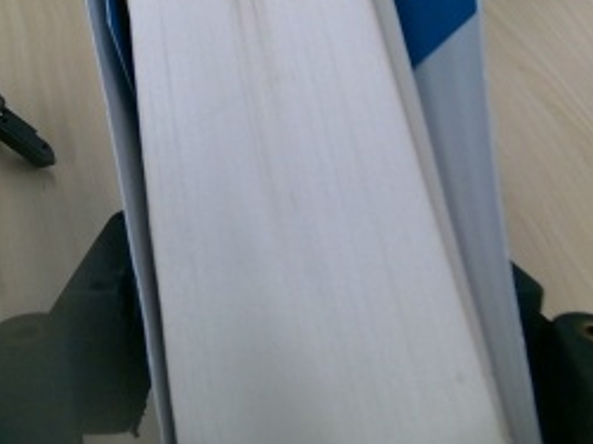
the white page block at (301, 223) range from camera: 7.4cm.
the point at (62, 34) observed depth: 35.0cm.
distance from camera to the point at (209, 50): 8.0cm.
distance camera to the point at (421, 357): 7.0cm.
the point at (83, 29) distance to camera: 35.4cm.
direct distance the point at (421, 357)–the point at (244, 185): 3.4cm.
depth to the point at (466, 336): 7.1cm.
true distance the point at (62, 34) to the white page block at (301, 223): 35.1cm.
